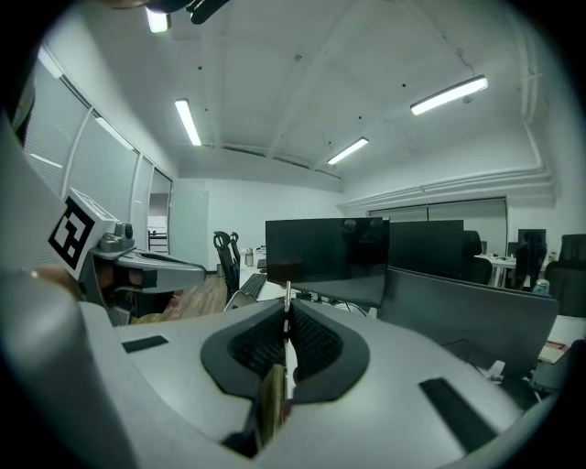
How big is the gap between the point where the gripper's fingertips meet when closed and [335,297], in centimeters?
56.9

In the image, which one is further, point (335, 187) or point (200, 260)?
point (335, 187)

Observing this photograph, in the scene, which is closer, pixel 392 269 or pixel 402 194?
pixel 392 269

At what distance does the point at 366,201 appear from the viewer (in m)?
3.47

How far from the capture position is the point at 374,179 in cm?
334.5

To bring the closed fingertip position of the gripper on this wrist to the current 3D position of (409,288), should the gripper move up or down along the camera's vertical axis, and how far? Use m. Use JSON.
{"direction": "down", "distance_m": 0.156}

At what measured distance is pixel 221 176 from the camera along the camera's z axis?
131.48 inches

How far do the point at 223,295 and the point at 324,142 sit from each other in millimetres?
4119

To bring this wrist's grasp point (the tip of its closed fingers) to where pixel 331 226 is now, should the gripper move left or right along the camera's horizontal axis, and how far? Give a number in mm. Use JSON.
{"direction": "right", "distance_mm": 171}

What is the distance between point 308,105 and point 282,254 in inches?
112.04

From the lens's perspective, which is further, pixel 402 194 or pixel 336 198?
pixel 336 198

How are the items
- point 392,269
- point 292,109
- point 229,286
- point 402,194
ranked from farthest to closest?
point 402,194
point 292,109
point 229,286
point 392,269

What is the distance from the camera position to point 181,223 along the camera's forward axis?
2895 mm

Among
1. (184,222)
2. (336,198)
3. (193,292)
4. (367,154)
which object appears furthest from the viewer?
(336,198)

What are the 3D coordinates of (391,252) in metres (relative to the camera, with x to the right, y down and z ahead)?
(0.562, 0.114, 0.691)

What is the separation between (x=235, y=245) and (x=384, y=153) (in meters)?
4.08

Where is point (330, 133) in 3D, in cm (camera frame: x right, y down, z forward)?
(85.4, -230.0, 274.7)

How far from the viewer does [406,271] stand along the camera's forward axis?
0.44 metres

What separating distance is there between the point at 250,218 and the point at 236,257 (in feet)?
5.74

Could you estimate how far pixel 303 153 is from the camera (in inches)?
145.84

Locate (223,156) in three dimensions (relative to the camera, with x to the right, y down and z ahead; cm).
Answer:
(-194.3, -214.2, 335.4)

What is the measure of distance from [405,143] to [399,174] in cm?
76.0

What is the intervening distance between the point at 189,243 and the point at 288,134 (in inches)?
142.73

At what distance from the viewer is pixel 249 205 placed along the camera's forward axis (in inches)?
141.61

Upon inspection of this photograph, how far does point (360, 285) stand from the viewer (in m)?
0.52

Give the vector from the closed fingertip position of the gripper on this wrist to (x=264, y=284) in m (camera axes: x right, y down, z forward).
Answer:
(-0.215, 0.344, 0.901)

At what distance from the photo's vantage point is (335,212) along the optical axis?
4.49 meters
